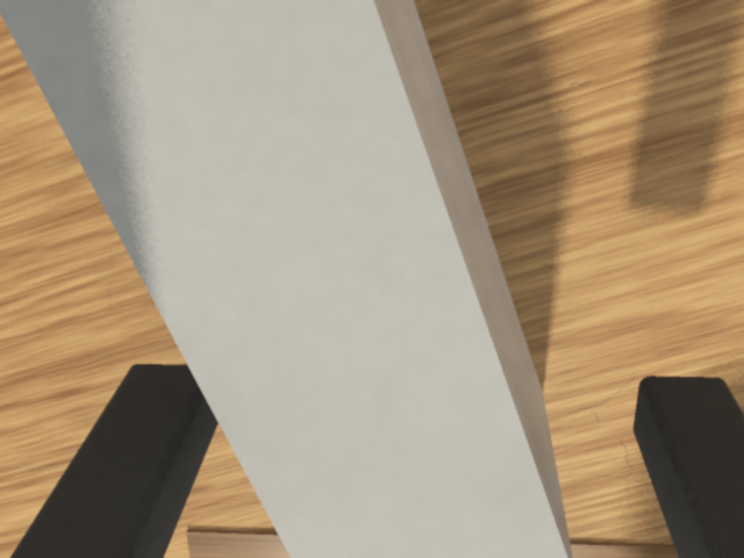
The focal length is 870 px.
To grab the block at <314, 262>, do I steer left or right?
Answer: left
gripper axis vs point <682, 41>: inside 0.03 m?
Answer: no
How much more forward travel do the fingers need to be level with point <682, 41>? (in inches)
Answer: 0.9 in
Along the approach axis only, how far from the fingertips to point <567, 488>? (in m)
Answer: 0.026 m
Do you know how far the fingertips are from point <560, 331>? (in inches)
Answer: 1.4 in
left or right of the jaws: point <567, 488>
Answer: right
